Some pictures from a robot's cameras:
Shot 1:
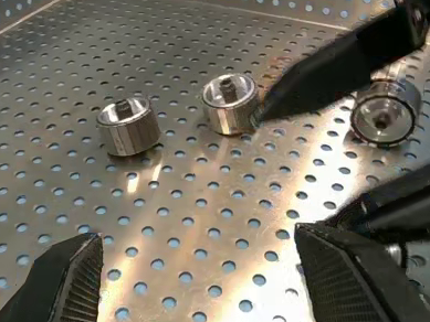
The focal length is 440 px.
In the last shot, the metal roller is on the left.
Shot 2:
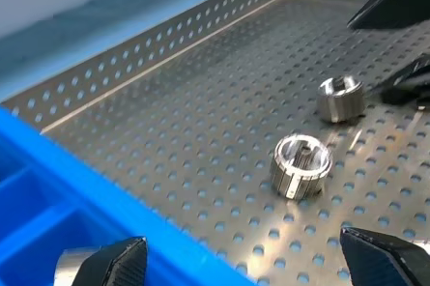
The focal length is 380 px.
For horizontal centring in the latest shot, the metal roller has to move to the left.
